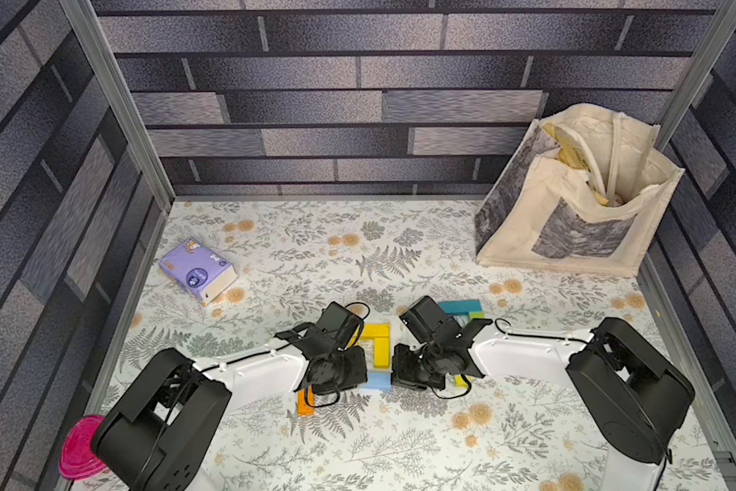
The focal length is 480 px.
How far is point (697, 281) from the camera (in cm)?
100.0
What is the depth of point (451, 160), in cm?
119.7
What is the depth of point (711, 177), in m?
0.961
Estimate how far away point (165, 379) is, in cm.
48.3
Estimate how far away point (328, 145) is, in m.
1.157
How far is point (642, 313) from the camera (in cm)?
102.7
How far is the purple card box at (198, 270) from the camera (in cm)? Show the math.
True size ≈ 10.0 cm
Endpoints: (180, 287), (215, 252)
Size in the image = √((215 - 180)² + (287 - 252)²) = 49 px
Distance from the camera = focal length × true size / size in the image = 480 × 10.0 / 49 = 98.0 cm
